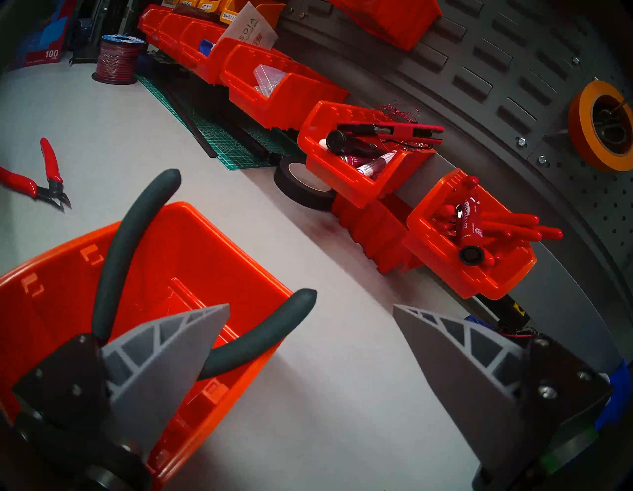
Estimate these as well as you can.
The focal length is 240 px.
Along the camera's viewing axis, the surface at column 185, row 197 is 10 in out.
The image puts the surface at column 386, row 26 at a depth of 9 in.
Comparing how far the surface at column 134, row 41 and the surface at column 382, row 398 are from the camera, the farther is the surface at column 134, row 41.
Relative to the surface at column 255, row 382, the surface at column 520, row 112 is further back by 4 in.
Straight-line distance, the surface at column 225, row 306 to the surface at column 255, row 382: 4 in.
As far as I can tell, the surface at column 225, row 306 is 4 in from the camera.
